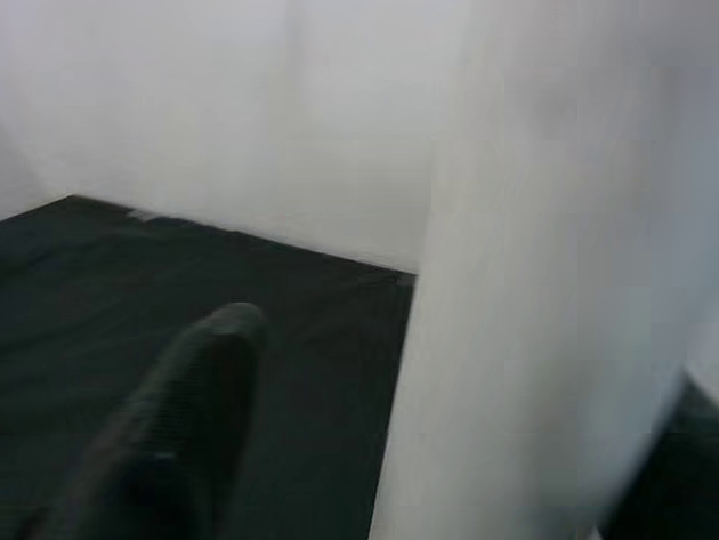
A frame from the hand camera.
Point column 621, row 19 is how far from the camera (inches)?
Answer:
5.4 in
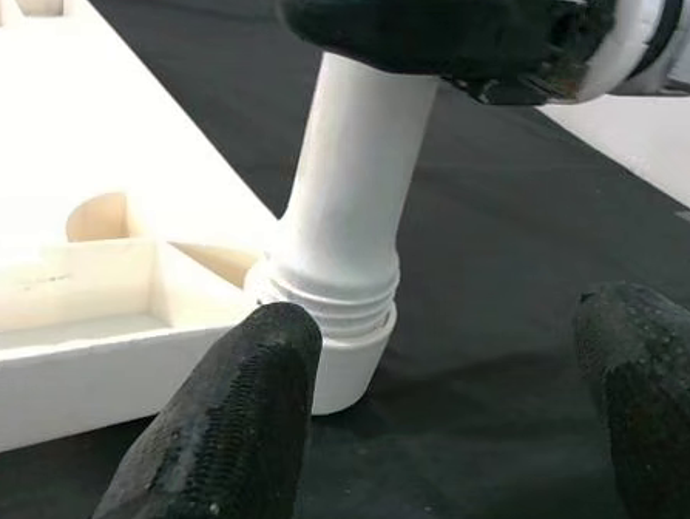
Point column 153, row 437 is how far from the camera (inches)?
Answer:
2.7 in
